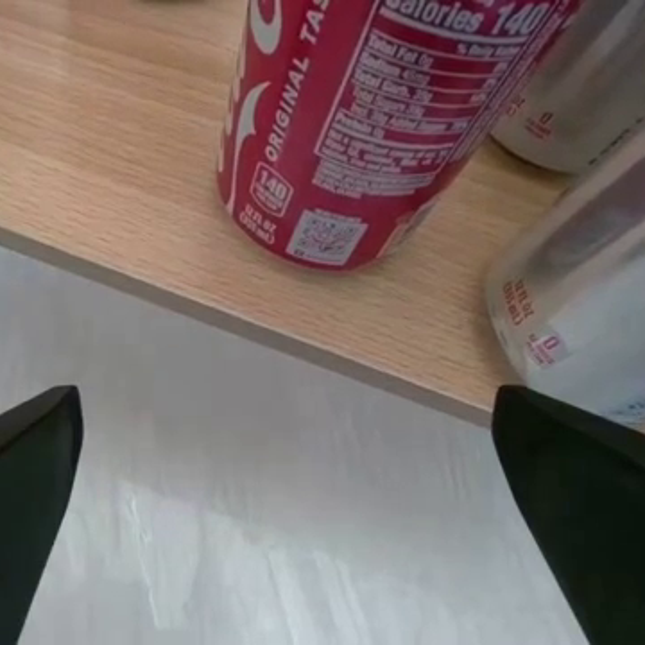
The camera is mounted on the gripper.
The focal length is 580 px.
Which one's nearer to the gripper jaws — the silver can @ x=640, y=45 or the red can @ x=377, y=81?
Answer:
red can
